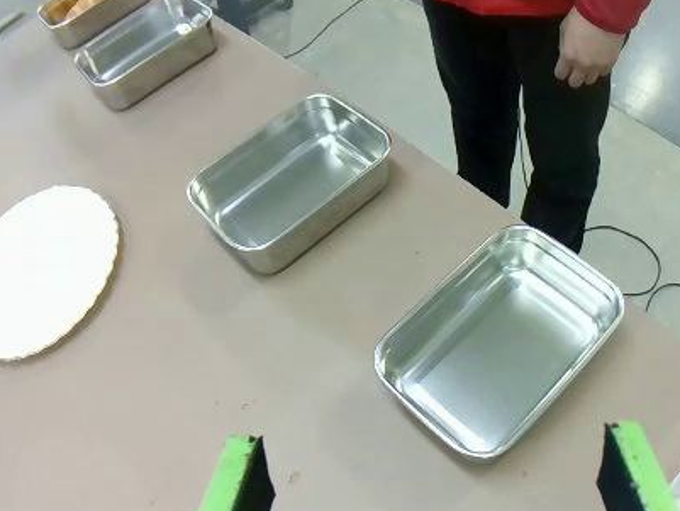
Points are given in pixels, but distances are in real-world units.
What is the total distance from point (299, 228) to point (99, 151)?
0.344m

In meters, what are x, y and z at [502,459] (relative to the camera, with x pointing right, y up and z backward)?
(0.125, -0.160, -0.450)

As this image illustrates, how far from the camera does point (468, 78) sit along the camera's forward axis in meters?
1.122

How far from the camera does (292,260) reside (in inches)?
23.09

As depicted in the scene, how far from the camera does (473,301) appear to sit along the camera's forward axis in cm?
51.9

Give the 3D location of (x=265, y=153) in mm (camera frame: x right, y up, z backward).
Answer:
(-79, 106, -632)

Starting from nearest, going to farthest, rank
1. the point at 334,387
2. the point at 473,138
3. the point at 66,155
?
1. the point at 334,387
2. the point at 66,155
3. the point at 473,138

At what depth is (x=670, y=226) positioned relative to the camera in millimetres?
1534

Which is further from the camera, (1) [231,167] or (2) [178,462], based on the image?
(1) [231,167]

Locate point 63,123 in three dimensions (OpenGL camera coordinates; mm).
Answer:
(-389, 185, -787)

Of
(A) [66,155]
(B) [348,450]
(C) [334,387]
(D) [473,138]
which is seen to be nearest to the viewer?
(B) [348,450]

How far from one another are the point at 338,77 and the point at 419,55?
0.304 meters

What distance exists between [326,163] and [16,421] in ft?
1.374

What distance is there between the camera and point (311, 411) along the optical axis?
500mm

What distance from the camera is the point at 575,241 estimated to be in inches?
52.58

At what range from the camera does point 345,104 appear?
0.622 metres

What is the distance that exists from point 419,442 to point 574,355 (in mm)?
150

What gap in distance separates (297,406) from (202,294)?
0.507ft

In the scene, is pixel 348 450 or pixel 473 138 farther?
pixel 473 138

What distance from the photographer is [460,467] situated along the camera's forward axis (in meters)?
0.452

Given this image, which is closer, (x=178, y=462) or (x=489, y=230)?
(x=178, y=462)

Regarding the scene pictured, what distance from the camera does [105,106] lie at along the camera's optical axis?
31.04 inches

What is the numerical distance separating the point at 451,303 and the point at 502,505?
0.557ft
